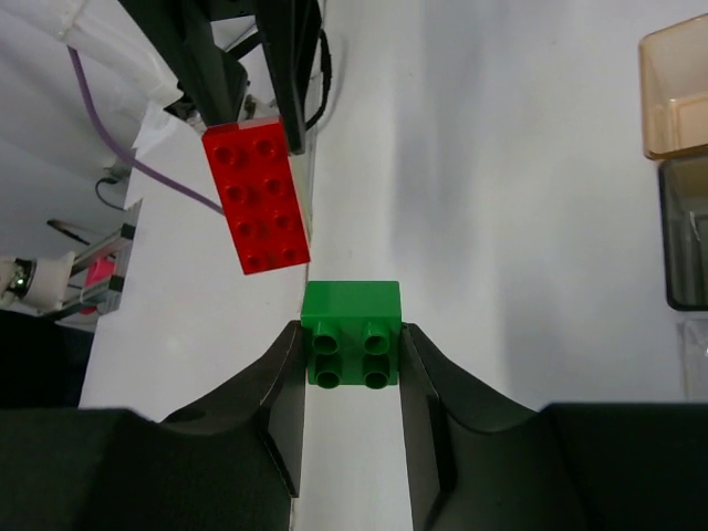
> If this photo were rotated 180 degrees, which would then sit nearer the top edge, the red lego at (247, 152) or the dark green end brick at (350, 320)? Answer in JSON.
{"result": "the dark green end brick"}
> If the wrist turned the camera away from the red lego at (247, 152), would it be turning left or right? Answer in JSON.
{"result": "right"}
